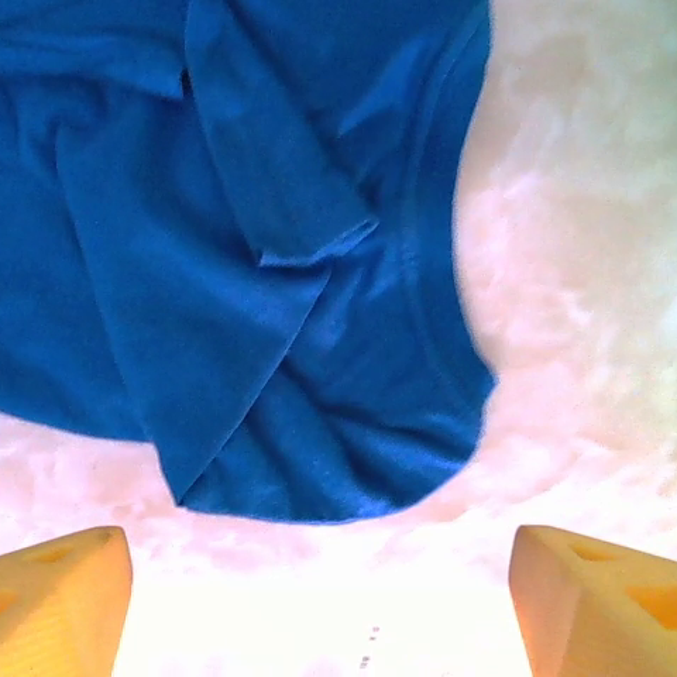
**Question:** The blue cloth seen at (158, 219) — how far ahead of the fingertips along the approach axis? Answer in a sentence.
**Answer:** Along the gripper's pointing direction, the blue cloth lies ahead of the fingertips by 15.5cm.

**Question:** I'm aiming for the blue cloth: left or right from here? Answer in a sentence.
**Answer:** With the gripper as reference, the blue cloth sits to the left.

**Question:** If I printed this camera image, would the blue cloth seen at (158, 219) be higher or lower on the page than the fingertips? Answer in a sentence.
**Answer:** The blue cloth seen at (158, 219) is higher in the camera image.

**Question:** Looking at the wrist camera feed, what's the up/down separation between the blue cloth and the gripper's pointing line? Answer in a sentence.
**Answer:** In the gripper's frame, the blue cloth sits relative to its pointing line, up or down, at 2.1cm up.

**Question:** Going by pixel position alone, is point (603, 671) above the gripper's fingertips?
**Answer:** No.

